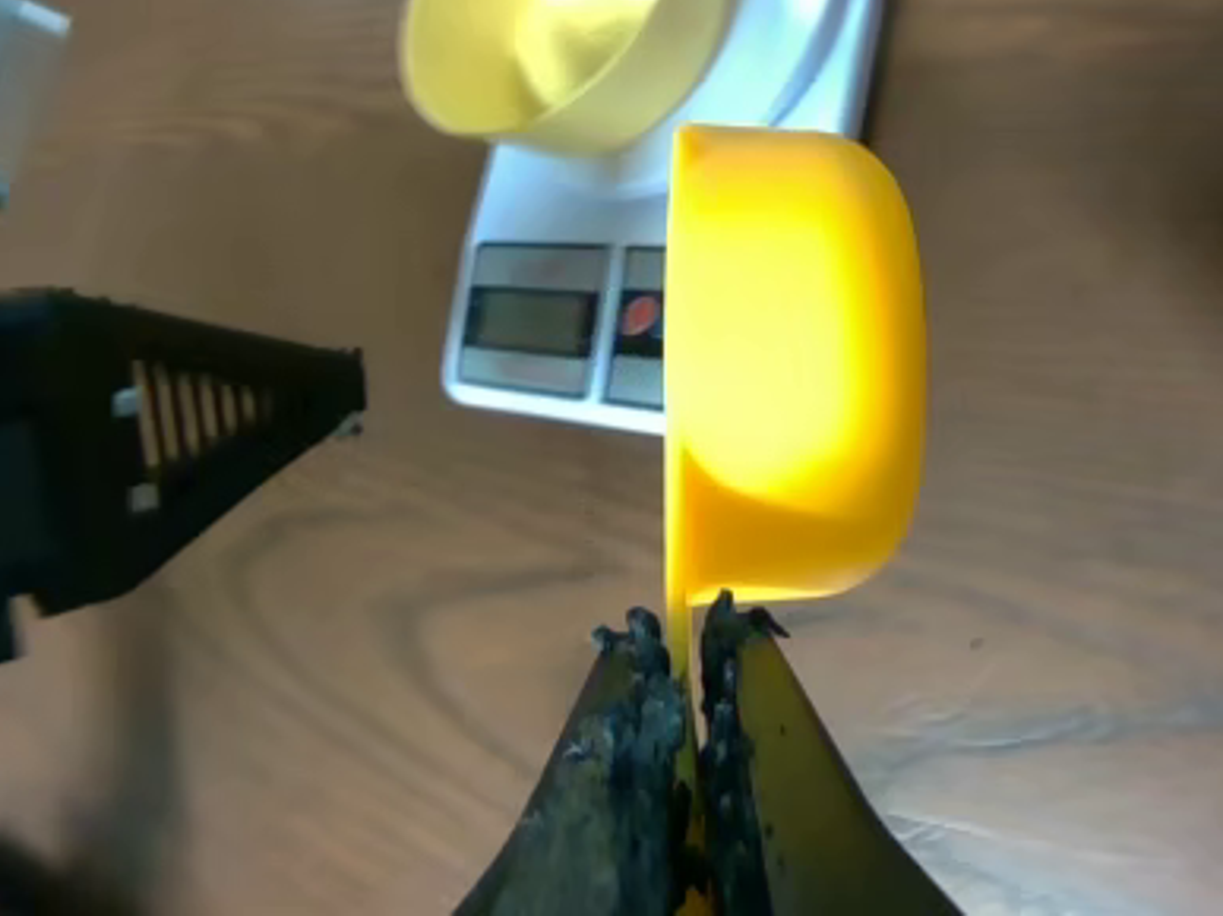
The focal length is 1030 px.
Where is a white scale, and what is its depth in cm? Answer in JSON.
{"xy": [557, 311], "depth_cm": 37.3}
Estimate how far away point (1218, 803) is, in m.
0.239
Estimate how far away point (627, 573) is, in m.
0.348
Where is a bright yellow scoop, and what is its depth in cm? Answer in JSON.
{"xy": [797, 317], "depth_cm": 9.9}
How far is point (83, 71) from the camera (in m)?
0.714
